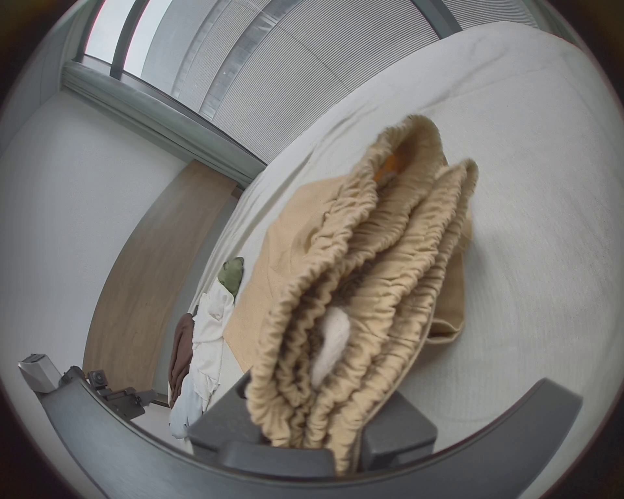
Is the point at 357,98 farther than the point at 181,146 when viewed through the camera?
No

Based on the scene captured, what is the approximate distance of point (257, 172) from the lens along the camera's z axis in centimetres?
108.2

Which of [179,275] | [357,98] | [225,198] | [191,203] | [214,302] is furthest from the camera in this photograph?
[225,198]

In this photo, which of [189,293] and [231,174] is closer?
[189,293]

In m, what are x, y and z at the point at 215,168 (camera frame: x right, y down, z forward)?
(-0.685, -0.590, 1.035)

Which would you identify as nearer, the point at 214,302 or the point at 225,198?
the point at 214,302

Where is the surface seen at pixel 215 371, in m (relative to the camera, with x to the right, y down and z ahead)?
(-0.176, 0.224, 0.244)

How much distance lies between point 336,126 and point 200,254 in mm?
946

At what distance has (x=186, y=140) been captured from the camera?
2.710 ft

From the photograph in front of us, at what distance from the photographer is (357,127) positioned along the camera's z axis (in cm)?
28.9

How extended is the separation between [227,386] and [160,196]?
1123 mm

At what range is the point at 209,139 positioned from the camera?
0.846 meters

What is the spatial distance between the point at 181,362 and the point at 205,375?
0.567 ft

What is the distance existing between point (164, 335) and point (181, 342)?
43.9 cm

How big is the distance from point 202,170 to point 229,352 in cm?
124.2

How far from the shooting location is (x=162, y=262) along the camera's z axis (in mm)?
718

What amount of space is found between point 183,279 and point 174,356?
0.485m

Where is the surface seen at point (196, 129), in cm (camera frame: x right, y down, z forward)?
(-71.5, -75.5, 78.2)

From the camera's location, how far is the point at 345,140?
295mm

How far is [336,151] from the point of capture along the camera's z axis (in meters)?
0.297

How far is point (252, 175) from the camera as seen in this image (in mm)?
1100

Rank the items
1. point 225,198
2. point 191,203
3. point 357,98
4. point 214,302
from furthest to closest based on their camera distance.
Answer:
point 225,198
point 191,203
point 357,98
point 214,302

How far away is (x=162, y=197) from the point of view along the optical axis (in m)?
0.796
